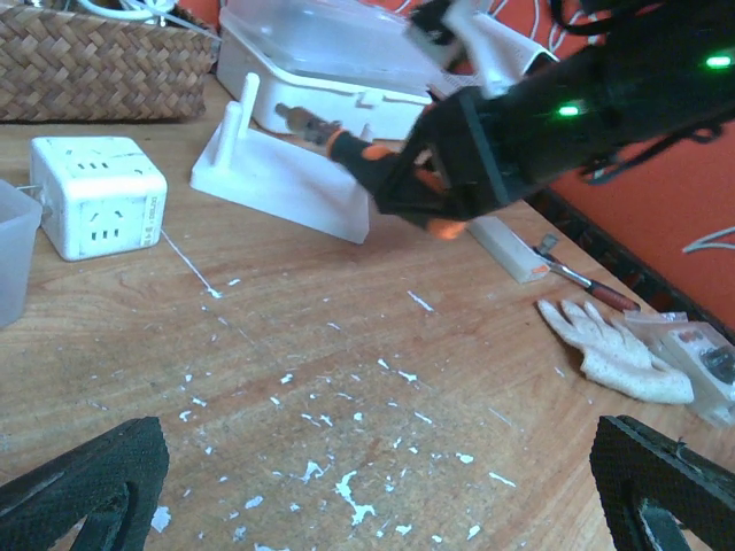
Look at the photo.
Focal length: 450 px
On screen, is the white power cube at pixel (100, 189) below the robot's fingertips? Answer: No.
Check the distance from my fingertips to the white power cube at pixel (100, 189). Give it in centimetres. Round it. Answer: 23 cm.
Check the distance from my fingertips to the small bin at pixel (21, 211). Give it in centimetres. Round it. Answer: 20 cm.
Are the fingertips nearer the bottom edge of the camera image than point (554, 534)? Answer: No.
